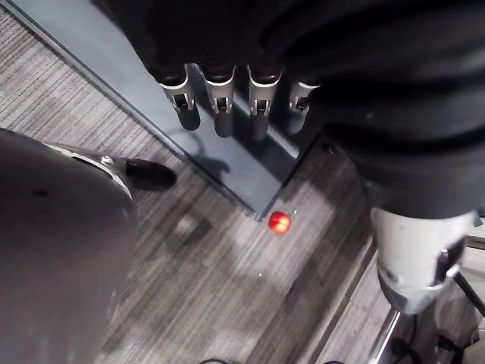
Prompt: For my lab report, what is the width of the red indicator light (centimeters)? Format: JSON
Response: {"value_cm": 6}

